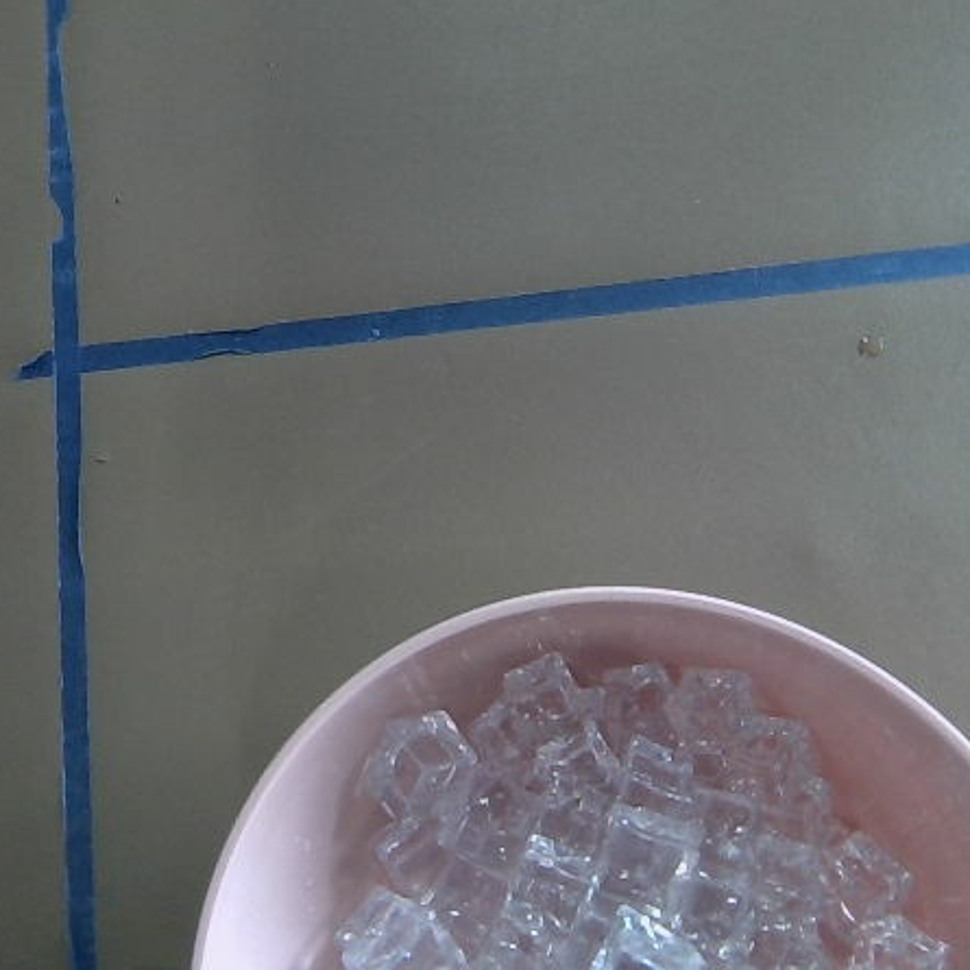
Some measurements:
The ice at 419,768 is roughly 3.0cm across.
